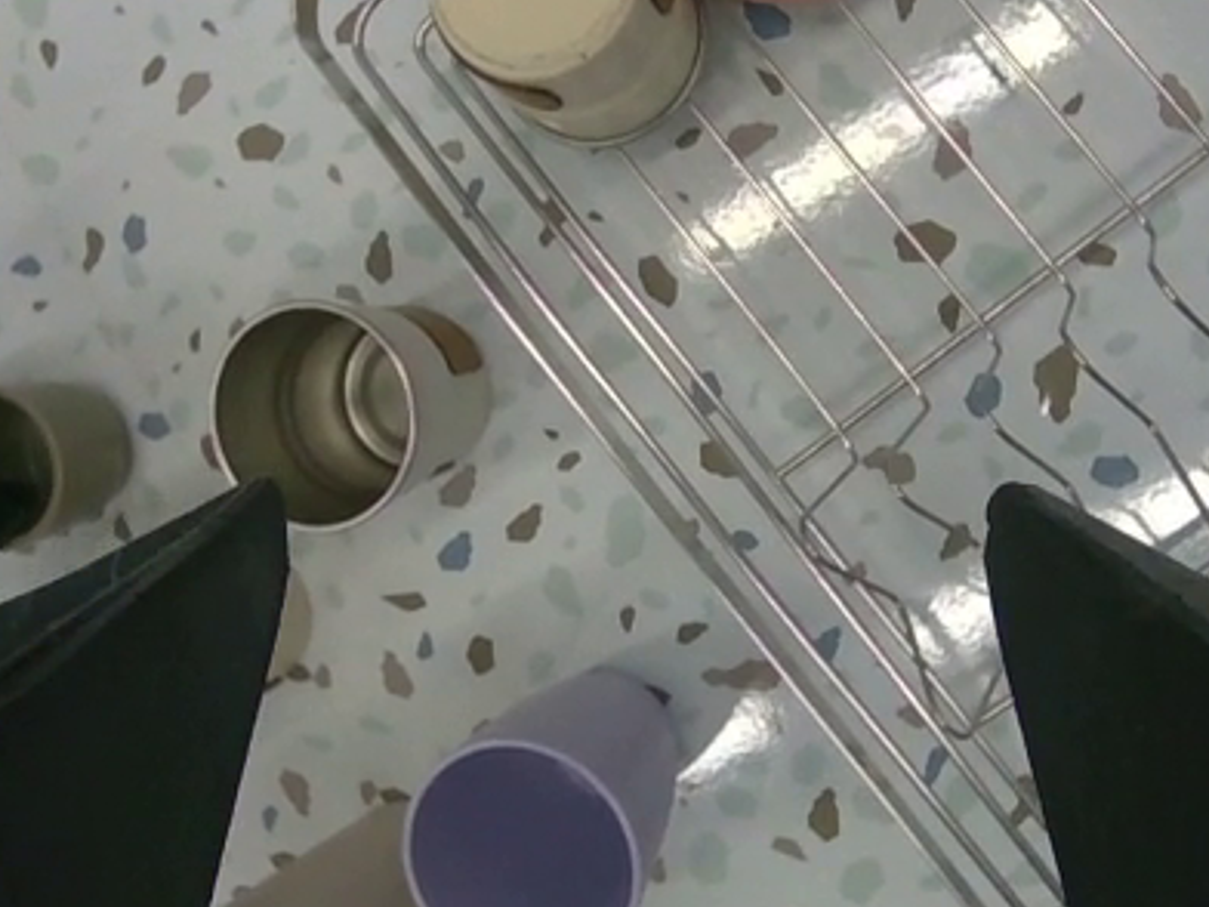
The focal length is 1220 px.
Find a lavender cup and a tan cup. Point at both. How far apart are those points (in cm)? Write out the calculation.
Lavender cup: pixel (541, 825), depth: about 43.1 cm
Tan cup: pixel (53, 439), depth: about 46.8 cm
Offset in the image plane: about 23.5 cm
Depth offset = 46.8 - 43.1 = 3.7 cm
Total distance = sqrt(offset in the image plane^2 + depth offset^2) = sqrt(23.5^2 + 3.7^2) = 23.8 cm
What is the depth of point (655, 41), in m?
0.369
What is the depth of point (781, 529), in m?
0.449
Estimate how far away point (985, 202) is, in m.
0.425
